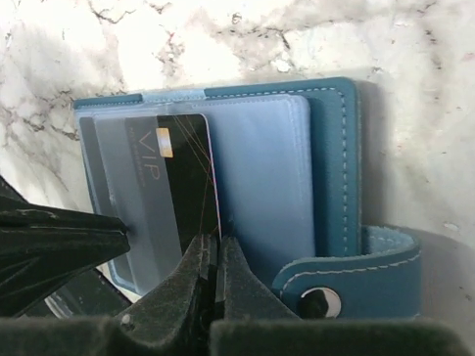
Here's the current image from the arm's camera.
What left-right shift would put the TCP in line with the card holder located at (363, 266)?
Right by 3.8 cm
